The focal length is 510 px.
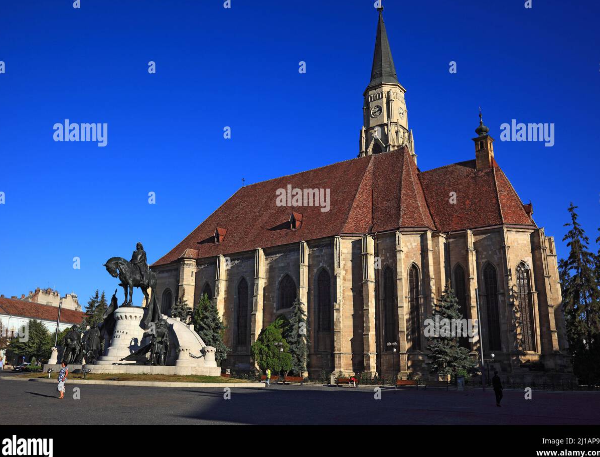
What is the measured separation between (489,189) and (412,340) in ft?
46.4

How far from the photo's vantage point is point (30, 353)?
2484 inches

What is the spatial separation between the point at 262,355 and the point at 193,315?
9020 mm

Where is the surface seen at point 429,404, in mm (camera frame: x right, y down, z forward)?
(4605, 6233, 18058)

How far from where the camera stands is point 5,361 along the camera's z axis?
223ft

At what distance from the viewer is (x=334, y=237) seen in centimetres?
4150

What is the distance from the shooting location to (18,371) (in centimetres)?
4759

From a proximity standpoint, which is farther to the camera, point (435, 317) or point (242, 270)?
point (242, 270)

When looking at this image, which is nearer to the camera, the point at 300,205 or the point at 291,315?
the point at 291,315

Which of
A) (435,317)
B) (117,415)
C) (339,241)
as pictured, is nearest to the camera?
(117,415)

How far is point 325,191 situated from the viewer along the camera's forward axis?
48631mm

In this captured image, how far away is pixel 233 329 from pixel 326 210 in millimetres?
13780

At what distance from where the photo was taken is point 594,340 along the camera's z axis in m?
36.3

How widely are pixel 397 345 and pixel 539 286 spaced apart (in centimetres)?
1133

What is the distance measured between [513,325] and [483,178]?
13.0 m

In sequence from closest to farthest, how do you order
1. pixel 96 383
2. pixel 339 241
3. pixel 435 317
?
1. pixel 96 383
2. pixel 435 317
3. pixel 339 241

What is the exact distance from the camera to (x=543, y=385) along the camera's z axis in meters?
32.5

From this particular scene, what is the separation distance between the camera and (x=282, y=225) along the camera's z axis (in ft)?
157

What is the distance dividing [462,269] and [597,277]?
35.0 ft

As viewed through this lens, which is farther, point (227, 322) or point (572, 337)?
point (227, 322)

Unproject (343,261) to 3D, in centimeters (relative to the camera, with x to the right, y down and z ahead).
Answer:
(355, 264, 4105)

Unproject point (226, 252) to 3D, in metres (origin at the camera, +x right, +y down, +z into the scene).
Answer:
(-7.08, 2.27, 48.95)

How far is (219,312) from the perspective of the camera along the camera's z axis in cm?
4693
